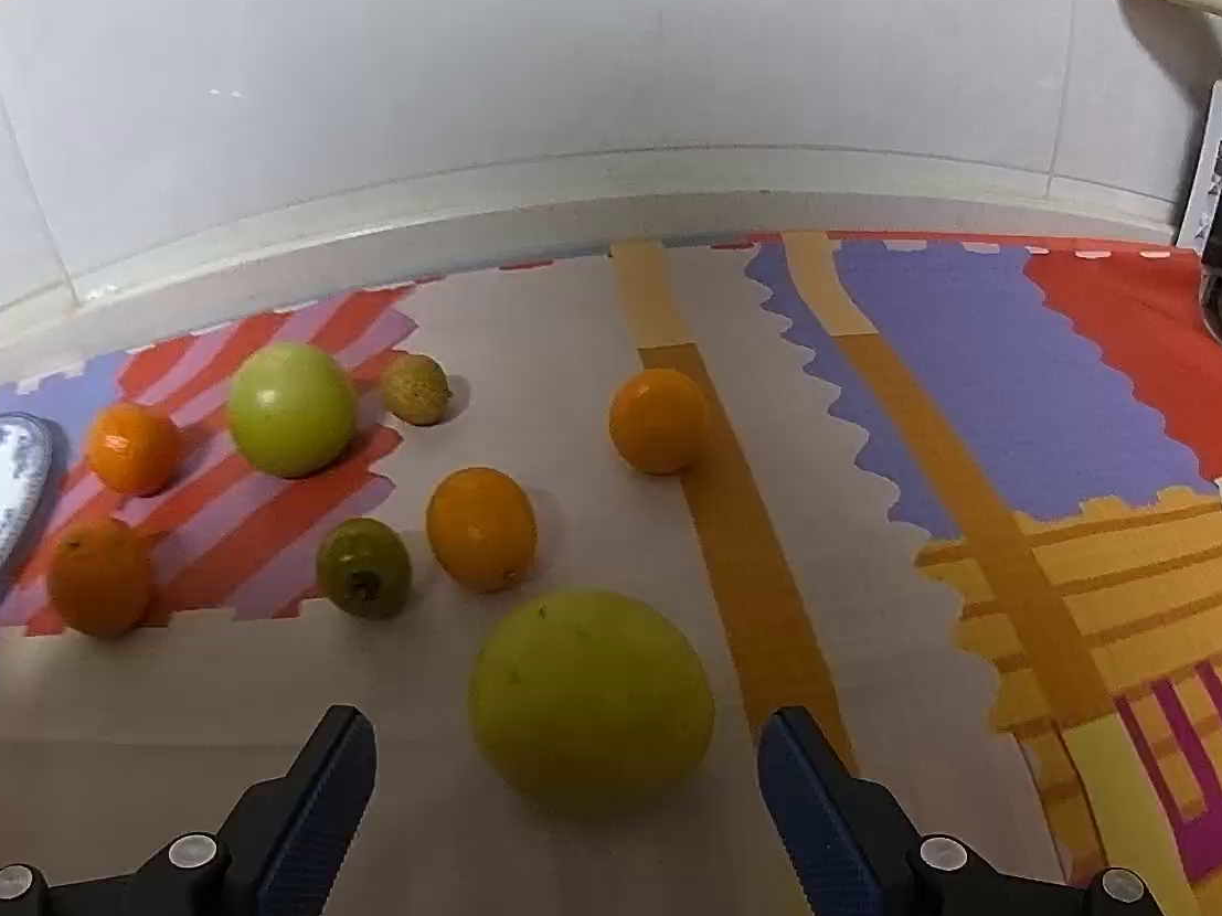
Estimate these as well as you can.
Suppose a laser rangefinder on the camera measures both. Which reflection returns sooner, the large yellow-green fruit @ <591, 700> or the orange @ <480, 529>?
Answer: the large yellow-green fruit
If you're looking at the green apple-like fruit @ <289, 409> in the image and want to look at the orange @ <480, 529> next, which way do you shift your gaze, left or right?
Answer: right
If the large yellow-green fruit @ <591, 700> is dragged toward the small dark-green fruit @ <364, 570>, which side of the large yellow-green fruit @ <591, 700> leads, right or left?
Answer: left
Sweeping across the picture rightward, which of the green apple-like fruit @ <289, 409> or the orange @ <480, 529> gets touched last?
Answer: the orange
Is the small tan fruit @ <414, 387> most distant from the left or right edge of the photo?
Answer: right
Cutting a taut straight cable from the camera to each object, which object, the green apple-like fruit @ <289, 409> or the large yellow-green fruit @ <591, 700>, gets the shorter cable?
Answer: the large yellow-green fruit
